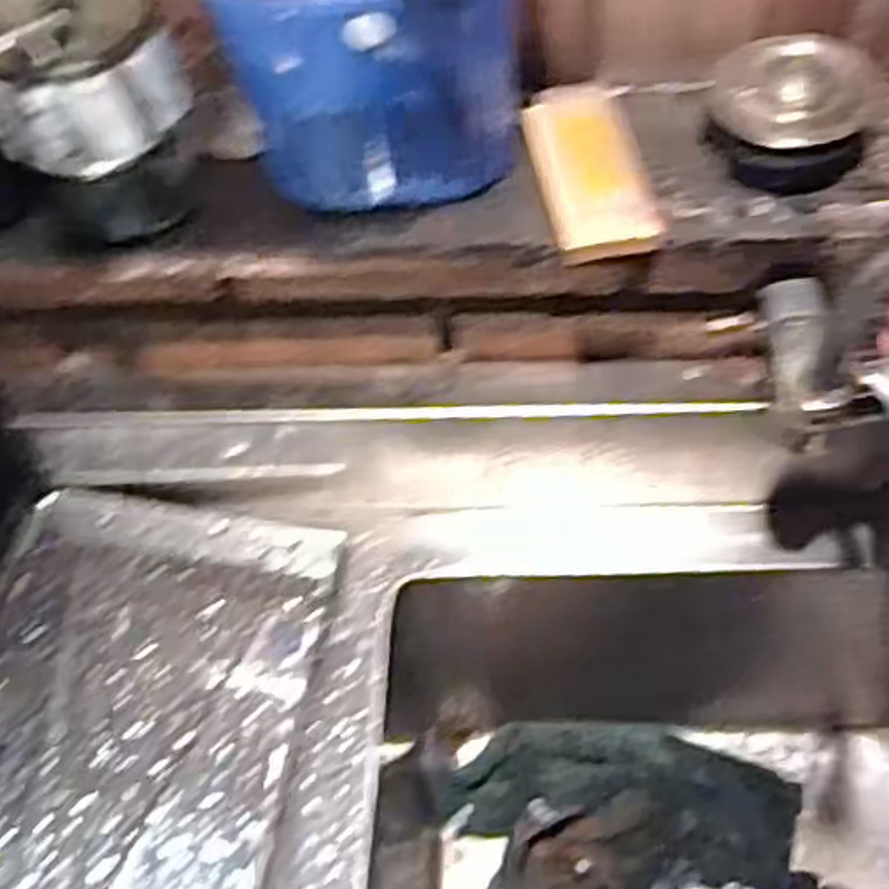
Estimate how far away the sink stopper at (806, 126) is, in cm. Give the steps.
Edge pixels: (704, 111), (884, 111)
Physical span ≈ 9.3 cm
Apparent span = 884 − 704 = 180 px
Focal length ≈ 1040 px
Distance = focal length × physical span ÷ apparent span = 1040 × 9.3 ÷ 180 = 53.7 cm
